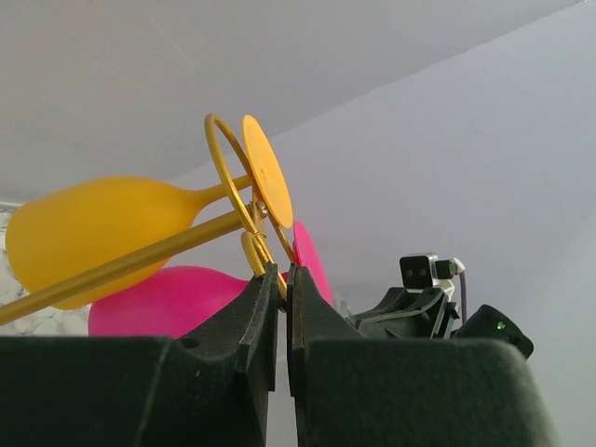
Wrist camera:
1. Verify: the point at (125, 15) has smaller depth from the camera than the point at (491, 42).
yes
2. How much farther from the viewer is the point at (582, 350) than the point at (83, 242)?
about 12.4 inches
3. Figure out the depth difference between the point at (529, 249) and the closer point at (88, 58)
about 10.2 inches
